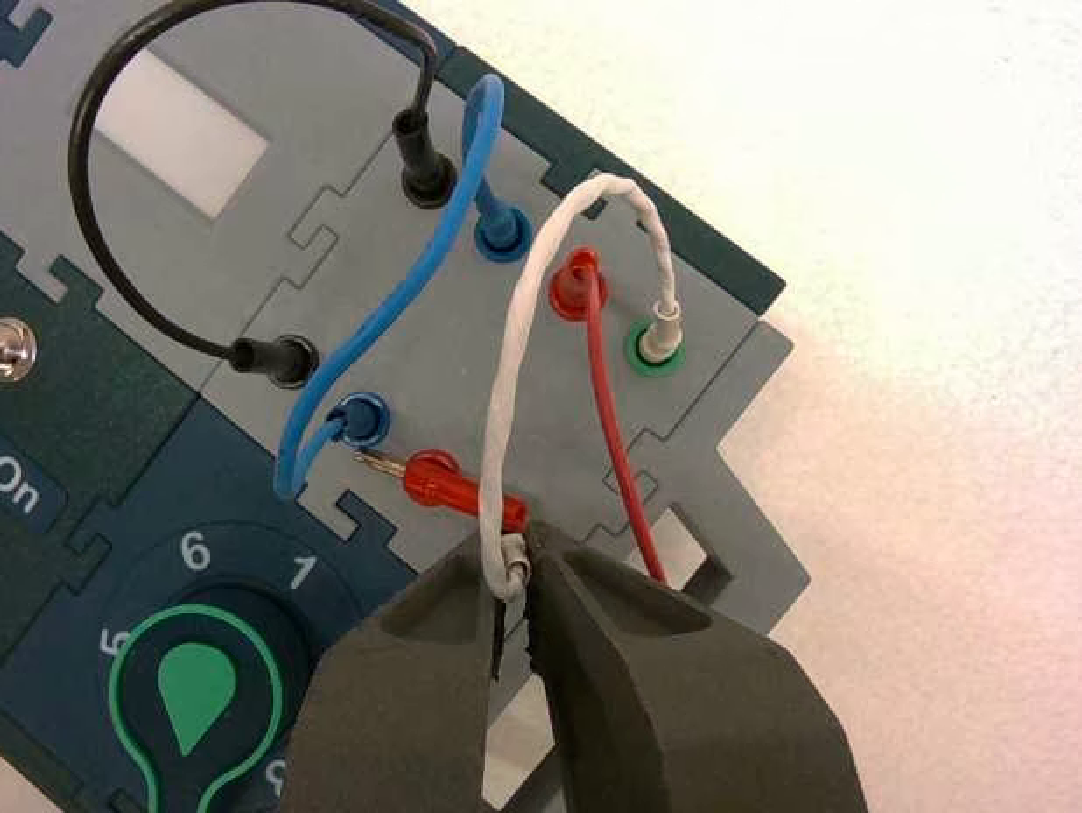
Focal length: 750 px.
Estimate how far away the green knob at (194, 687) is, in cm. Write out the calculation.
True size ≈ 4.2 cm
Endpoints: (169, 608), (225, 785)
Apparent size = sqrt((225 - 169)^2 + (785 - 608)^2) = 186 px
Depth = focal length * true size / apparent size = 750 * 4.2 / 186 = 16.9 cm
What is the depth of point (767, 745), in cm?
7.1
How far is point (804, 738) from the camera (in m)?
0.071
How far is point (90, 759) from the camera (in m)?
0.192
